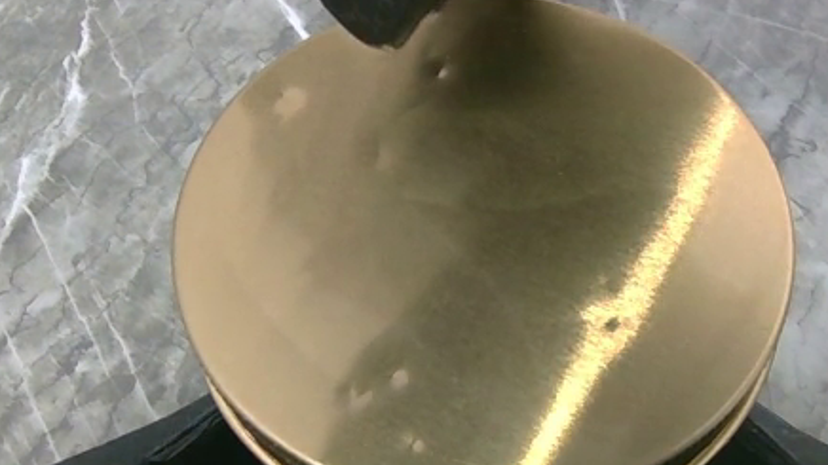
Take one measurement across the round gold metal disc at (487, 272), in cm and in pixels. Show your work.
Actual size ≈ 7.7 cm
Endpoints: (198, 351), (783, 192)
Size in the image = √((783 - 198)² + (351 - 192)²) = 606 px
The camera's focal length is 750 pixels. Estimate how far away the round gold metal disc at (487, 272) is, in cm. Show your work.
Distance from the camera = focal length · actual size / size in the image = 750 · 7.7 / 606 = 9.5 cm
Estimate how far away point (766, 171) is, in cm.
10.1
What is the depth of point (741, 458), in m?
0.107
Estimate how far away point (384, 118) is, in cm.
10.3
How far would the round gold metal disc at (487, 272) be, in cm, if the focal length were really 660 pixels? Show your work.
Distance from the camera = focal length · actual size / size in the image = 660 · 7.7 / 606 = 8.4 cm
